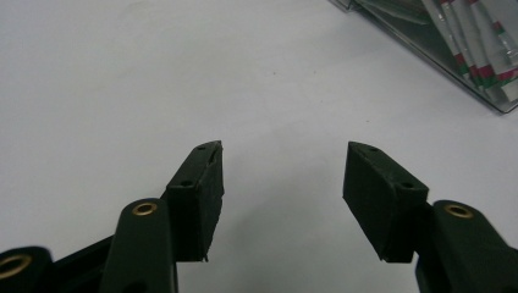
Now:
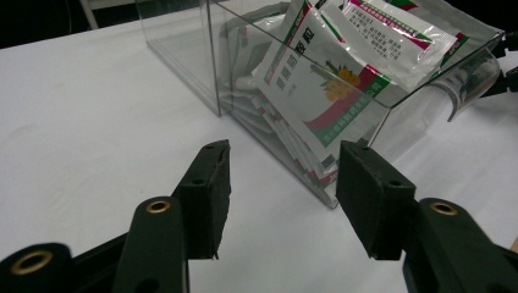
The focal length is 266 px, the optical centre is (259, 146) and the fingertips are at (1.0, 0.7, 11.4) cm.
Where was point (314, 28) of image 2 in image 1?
out of view
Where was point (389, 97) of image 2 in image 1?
out of view
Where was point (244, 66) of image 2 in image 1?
out of view
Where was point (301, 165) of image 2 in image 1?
[464, 61]
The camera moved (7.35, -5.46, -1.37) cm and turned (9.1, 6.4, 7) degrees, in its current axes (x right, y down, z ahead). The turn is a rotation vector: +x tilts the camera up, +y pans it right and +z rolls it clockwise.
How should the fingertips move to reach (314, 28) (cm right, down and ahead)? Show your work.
Match in image 1: out of view, so can't triangulate
Estimated depth ≈ 13.8 cm
Right of the camera = (x − centre x) × depth / focal length = (314 − 259) × 13.8 / 266 = 2.9 cm
Down from the camera = (y − centre y) × depth / focal length = (28 − 146) × 13.8 / 266 = -6.1 cm
From the fingertips = (right, down, depth) − fingertips = (2.9, -6.1, 13.8) − (1.0, 0.7, 11.4) = (1.9, -6.8, 2.4) cm
Would the fingertips close on that exact spot? no
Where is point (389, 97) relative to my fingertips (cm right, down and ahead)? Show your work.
Match in image 1: out of view, so can't triangulate
Estimated depth ≈ 13.2 cm
Right of the camera = (x − centre x) × depth / focal length = (389 − 259) × 13.2 / 266 = 6.5 cm
Down from the camera = (y − centre y) × depth / focal length = (97 − 146) × 13.2 / 266 = -2.4 cm
From the fingertips = (right, down, depth) − fingertips = (6.5, -2.4, 13.2) − (1.0, 0.7, 11.4) = (5.5, -3.1, 1.8) cm
Would the fingertips close on that exact spot? no
